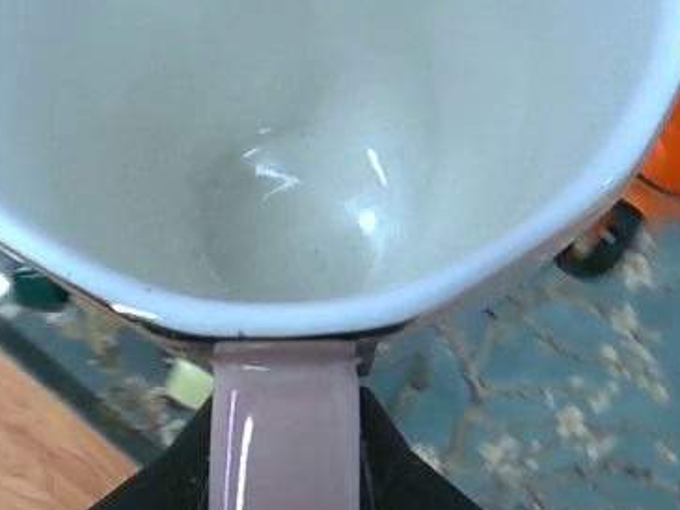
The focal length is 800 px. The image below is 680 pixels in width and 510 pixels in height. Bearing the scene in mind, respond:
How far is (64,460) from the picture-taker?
1.133 feet

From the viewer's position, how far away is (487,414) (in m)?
0.379

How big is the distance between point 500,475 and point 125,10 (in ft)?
0.985

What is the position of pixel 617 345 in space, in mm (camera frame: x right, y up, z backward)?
(136, -45, -399)

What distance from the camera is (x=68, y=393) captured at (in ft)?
1.140

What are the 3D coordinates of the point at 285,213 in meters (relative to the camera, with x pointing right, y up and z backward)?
(-0.013, 0.009, -0.185)

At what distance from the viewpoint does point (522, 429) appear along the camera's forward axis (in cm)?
38.1

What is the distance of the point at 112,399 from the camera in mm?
351

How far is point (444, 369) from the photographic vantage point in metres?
0.379

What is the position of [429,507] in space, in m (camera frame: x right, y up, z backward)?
(0.010, -0.028, -0.088)

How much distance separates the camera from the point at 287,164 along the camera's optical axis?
7.28 inches

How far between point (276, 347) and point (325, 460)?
1.4cm

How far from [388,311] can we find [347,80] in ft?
0.311

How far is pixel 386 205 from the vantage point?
0.602ft

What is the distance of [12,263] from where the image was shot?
0.357 meters

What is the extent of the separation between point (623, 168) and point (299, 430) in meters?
0.045

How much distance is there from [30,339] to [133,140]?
0.229 meters
